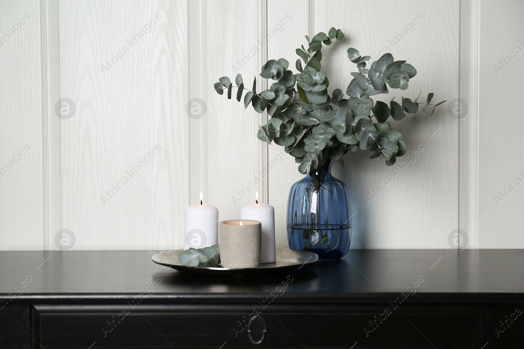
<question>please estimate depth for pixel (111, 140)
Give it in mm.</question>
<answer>1391 mm.</answer>
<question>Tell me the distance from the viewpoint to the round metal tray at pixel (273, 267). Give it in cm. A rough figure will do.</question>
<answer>106 cm.</answer>
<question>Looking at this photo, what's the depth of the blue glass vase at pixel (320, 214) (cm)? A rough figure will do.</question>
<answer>123 cm.</answer>
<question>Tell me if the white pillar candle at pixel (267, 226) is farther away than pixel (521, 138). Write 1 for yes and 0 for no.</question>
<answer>0</answer>
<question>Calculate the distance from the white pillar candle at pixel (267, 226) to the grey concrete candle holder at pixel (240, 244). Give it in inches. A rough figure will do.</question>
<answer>4 in.</answer>
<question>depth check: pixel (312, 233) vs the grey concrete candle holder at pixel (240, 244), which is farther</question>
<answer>Pixel (312, 233).</answer>
